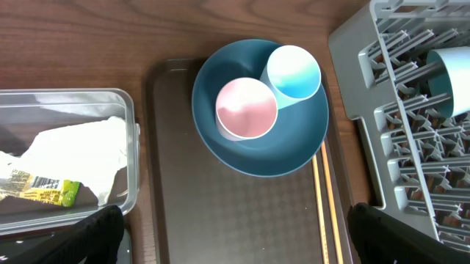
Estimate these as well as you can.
The left-right offset of the dark-blue plate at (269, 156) with respect to the end effector is 2.0 inches right.
Aligning the claw with the brown tray at (233, 217) in the gripper's frame takes 0.1 inches left and 7.5 inches down.
In this image, the depth of the brown tray at (233, 217) is roughly 13.5 inches.
